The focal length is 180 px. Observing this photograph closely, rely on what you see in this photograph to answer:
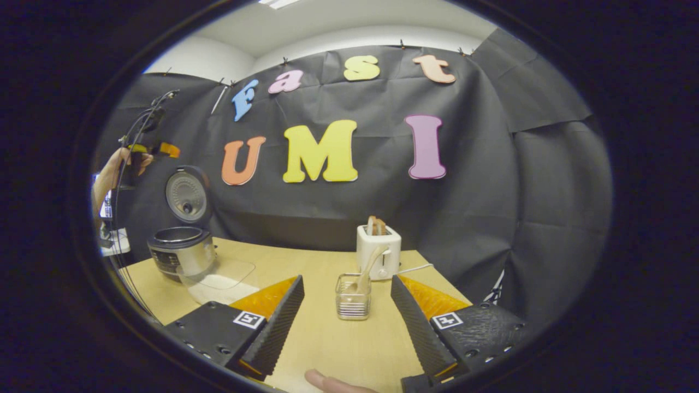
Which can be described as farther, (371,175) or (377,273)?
(371,175)

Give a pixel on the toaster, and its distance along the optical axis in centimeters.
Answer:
(366, 246), 52.7 centimeters

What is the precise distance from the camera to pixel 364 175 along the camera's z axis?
73.5 cm

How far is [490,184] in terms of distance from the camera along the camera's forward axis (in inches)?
24.23

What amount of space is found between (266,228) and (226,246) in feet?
0.85

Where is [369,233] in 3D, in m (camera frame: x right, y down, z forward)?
(0.076, 0.081, 0.611)

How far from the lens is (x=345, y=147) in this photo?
0.73 meters

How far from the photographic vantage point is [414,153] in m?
0.68

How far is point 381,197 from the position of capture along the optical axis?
736 millimetres

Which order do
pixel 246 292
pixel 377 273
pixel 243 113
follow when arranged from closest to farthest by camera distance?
pixel 246 292, pixel 377 273, pixel 243 113

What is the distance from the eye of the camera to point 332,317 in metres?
0.35

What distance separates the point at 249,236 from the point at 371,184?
2.319 feet

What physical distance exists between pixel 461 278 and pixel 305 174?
3.065ft

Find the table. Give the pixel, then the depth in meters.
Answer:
(327, 344), 0.255 meters

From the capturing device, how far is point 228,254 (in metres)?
0.67

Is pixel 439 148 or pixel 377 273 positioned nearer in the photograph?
pixel 377 273

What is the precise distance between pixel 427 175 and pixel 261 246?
85.3cm

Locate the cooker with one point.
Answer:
(183, 254)

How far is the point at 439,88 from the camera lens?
1.945ft

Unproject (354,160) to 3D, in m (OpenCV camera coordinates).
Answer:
(0.029, -0.255, 0.738)
